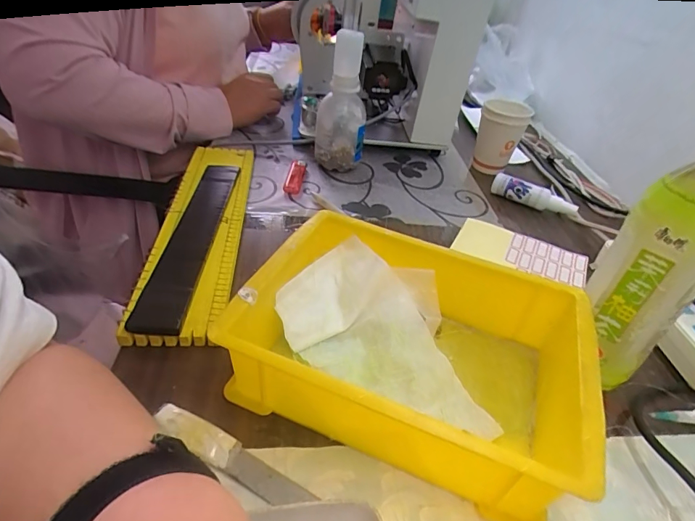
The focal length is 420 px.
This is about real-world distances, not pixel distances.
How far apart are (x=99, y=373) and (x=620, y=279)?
0.355 m

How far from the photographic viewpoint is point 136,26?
566mm

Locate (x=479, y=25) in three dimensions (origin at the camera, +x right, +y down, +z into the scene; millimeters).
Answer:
(180, -322, 579)

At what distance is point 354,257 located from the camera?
0.381m

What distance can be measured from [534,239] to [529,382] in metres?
0.235

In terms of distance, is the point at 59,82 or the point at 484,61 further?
the point at 484,61

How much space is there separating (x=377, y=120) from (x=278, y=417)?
1.734ft

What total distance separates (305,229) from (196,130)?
34.0 centimetres

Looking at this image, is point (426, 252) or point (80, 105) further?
point (80, 105)

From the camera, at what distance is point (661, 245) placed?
0.276 metres

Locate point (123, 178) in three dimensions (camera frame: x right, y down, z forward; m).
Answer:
(-0.328, -0.120, 0.621)

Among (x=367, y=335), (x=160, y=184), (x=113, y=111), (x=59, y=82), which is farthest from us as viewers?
(x=160, y=184)

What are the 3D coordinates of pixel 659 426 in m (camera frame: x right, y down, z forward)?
(0.248, 0.132, 0.337)

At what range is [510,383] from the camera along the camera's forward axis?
0.345 meters

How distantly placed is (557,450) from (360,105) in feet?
1.504

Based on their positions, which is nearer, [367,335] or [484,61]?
[367,335]

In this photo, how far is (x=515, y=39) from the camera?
928mm

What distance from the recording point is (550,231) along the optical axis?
0.551 metres

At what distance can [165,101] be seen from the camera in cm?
56.1

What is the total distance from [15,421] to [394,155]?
57.4 centimetres

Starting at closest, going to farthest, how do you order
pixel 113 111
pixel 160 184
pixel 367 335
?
pixel 367 335, pixel 113 111, pixel 160 184

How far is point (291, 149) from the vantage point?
2.104 ft

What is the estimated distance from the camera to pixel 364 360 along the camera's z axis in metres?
0.335
